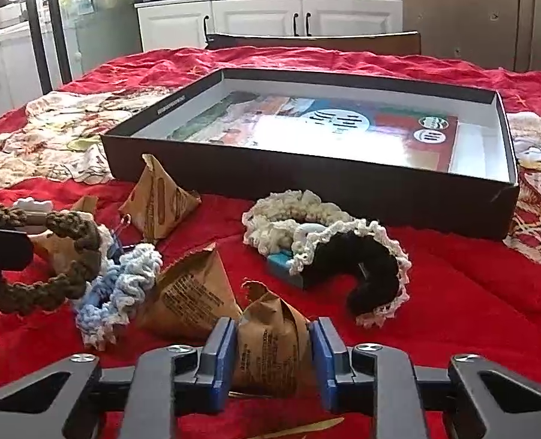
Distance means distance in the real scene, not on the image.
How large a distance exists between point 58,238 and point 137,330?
66mm

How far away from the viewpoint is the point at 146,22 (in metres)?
2.080

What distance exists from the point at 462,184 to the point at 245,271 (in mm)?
139

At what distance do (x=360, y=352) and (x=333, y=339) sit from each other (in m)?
0.015

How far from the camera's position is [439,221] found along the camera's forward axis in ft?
0.881

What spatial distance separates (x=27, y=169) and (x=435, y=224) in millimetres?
383

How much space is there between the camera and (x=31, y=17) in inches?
64.17

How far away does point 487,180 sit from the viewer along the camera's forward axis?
0.796 ft

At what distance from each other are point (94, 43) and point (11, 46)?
733 mm

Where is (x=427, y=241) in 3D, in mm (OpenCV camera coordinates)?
(97, 14, 265)

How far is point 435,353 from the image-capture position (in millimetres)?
191

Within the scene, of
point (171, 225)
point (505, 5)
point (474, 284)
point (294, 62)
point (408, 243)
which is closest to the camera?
point (474, 284)

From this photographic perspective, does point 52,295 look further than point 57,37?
No

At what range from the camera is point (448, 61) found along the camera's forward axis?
625mm

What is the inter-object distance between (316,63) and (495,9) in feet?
3.155

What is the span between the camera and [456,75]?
572 mm

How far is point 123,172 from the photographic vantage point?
1.179ft

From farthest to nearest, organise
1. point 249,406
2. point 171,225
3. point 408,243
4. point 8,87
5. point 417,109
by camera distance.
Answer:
point 8,87 → point 417,109 → point 171,225 → point 408,243 → point 249,406

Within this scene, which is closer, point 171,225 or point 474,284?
point 474,284

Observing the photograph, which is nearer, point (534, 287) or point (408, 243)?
point (534, 287)

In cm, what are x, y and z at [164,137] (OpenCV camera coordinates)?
(-10.4, -8.0, 42.3)

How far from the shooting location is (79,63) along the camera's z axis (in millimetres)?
1942

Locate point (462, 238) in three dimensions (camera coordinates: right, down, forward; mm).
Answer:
(121, 12, 264)
